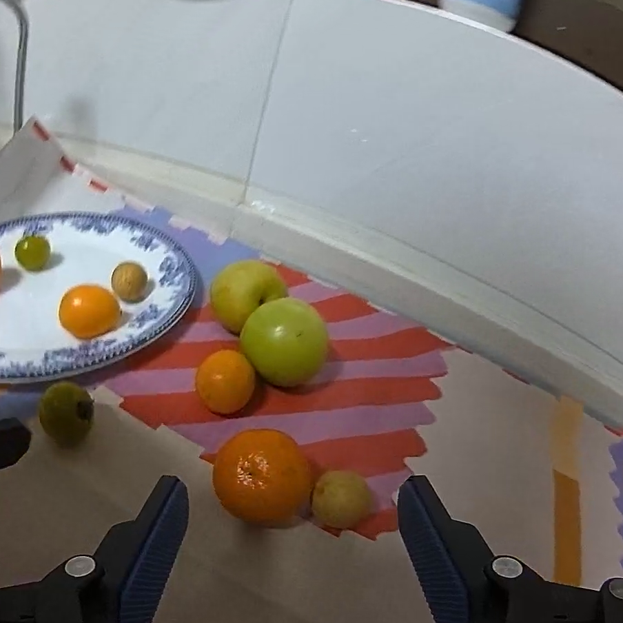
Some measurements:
Prompt: As the camera sees it, on which side, right or left, is the big orange seen at (261, 471) free to be touched without a sideways swipe also catching the green fruit seen at (66, 409)? Answer in JSON.
Response: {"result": "right"}

Prompt: Trimming the picture strip by strip from its bottom, does the big orange seen at (261, 471) survive longer than the speckled yellow-brown round fruit seen at (127, 281)? Answer in JSON.
Response: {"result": "no"}

Prompt: If the speckled yellow-brown round fruit seen at (127, 281) were pushed sideways until it fit snugly against the big orange seen at (261, 471), which way would it travel in the photo, right or left? Answer in JSON.
Response: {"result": "right"}

